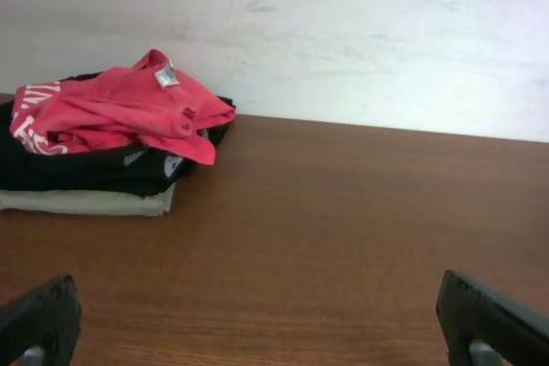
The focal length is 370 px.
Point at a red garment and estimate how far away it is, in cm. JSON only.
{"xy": [106, 112], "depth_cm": 39.9}
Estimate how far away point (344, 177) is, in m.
0.484
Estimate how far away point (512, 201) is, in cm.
46.4
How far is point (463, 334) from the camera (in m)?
0.084
